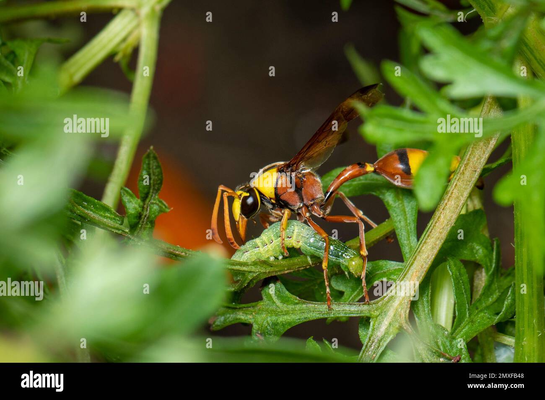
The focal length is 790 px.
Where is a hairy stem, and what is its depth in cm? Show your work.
Position in the image: (430, 240)
Endpoints: (367, 360), (498, 107)
Apparent size = √((498 - 367)² + (360 - 107)²) = 285 px
True size ≈ 2.9 cm
Depth = focal length · true size / apparent size = 790 · 2.9 / 285 = 8.0 cm
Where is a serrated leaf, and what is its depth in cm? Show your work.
Position in the image: (281, 312)
Endpoints: (214, 319), (372, 306)
Apparent size = √((372 - 214)² + (319 - 306)²) = 159 px
True size ≈ 1.7 cm
Depth = focal length · true size / apparent size = 790 · 1.7 / 159 = 8.4 cm
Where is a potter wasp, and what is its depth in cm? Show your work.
Position in the image: (308, 187)
Endpoints: (213, 236), (425, 151)
Apparent size = √((425 - 213)² + (236 - 151)²) = 228 px
True size ≈ 3.1 cm
Depth = focal length · true size / apparent size = 790 · 3.1 / 228 = 10.7 cm
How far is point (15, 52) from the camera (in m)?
0.090
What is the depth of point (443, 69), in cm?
6.1
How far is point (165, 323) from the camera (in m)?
0.052
